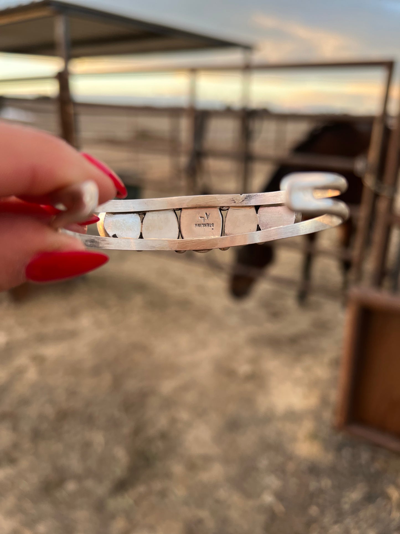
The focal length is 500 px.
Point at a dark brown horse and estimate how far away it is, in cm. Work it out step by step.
Location: (317, 146)
Edge pixels: (240, 297), (358, 122)
Apparent span = sqrt((358 - 240)^2 + (297 - 122)^2) = 211 px
True span ≈ 150.0 cm
Depth = focal length * true span / apparent span = 500 * 150.0 / 211 = 355.5 cm
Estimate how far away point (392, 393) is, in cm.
212.9
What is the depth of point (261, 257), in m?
3.549
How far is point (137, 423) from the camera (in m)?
2.246
